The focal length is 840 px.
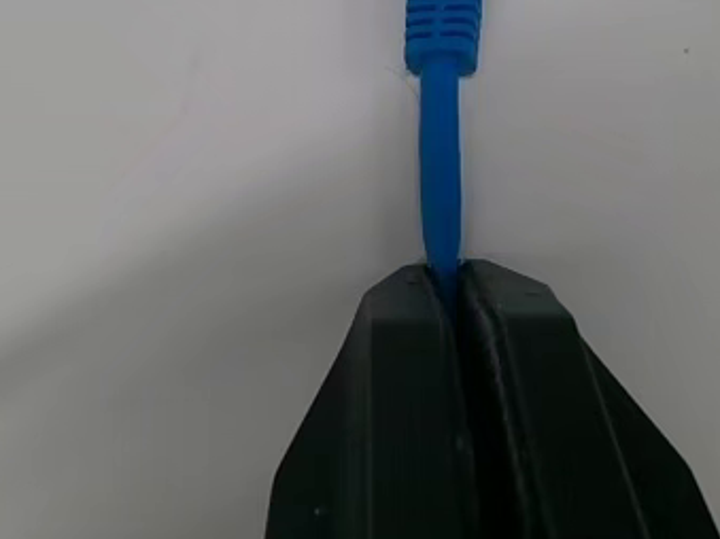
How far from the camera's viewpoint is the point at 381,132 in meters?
0.105

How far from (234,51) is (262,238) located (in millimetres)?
25

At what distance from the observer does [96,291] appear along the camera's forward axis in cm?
10.4

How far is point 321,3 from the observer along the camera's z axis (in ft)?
0.354

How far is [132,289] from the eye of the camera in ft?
0.340

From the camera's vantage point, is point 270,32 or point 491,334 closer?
point 491,334

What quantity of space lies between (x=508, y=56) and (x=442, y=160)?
0.057ft

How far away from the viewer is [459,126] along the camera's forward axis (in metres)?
0.102

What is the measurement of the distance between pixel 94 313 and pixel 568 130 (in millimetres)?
63

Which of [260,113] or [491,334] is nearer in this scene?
[491,334]

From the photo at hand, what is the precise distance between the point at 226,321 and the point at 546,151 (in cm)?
4.5

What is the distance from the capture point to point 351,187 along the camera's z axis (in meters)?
0.105

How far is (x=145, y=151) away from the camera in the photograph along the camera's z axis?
0.347ft

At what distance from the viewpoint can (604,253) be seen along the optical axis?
0.102 meters

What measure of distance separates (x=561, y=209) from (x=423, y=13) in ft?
0.096

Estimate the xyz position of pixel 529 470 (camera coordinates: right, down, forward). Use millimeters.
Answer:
(13, 15, 64)

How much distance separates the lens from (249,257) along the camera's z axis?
10.4 centimetres

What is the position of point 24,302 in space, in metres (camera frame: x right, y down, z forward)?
(-0.042, 0.004, 0.104)

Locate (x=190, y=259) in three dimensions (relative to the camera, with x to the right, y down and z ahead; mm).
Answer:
(-21, -1, 104)
